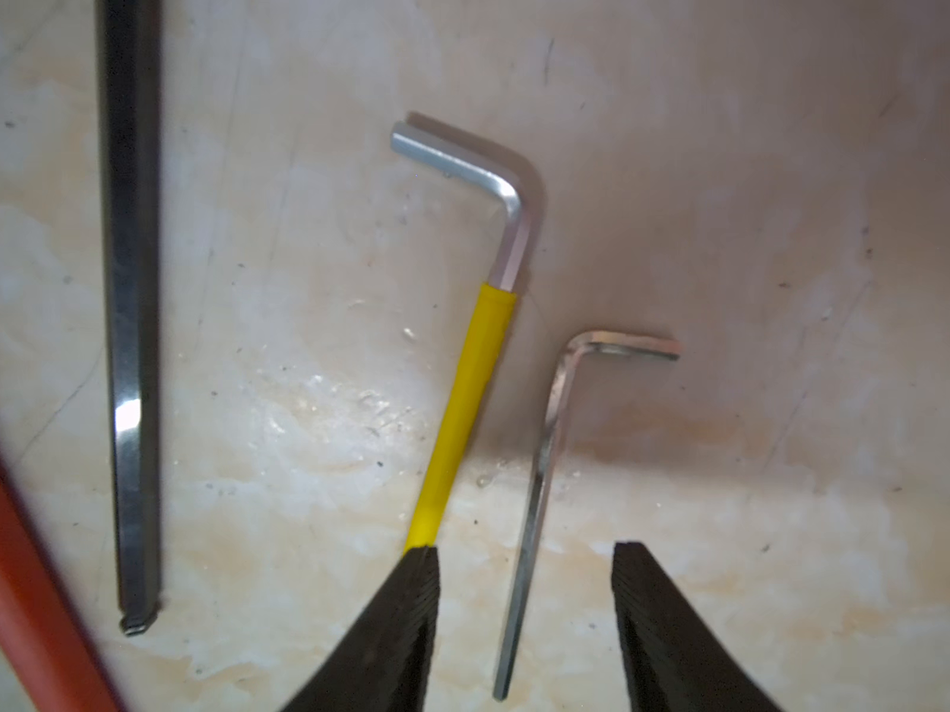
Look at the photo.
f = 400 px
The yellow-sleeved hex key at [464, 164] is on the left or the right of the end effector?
Left
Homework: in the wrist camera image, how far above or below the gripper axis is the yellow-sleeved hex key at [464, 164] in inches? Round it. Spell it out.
Three inches up
